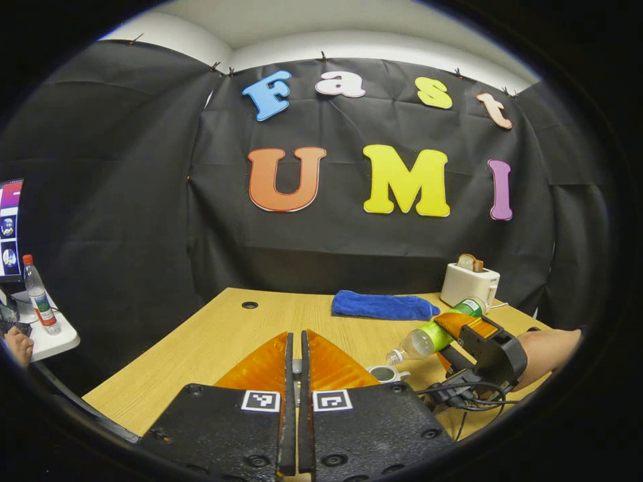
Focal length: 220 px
Looking at the white toaster at [469, 282] and the spot at [312, 265], the camera sits closer to the white toaster at [469, 282].
Of the spot at [371, 223] and the blue cloth at [382, 306], the one farther from the camera is the spot at [371, 223].
The actual distance between the spot at [126, 237] and the white toaster at [469, 282] is close to 1124 mm.
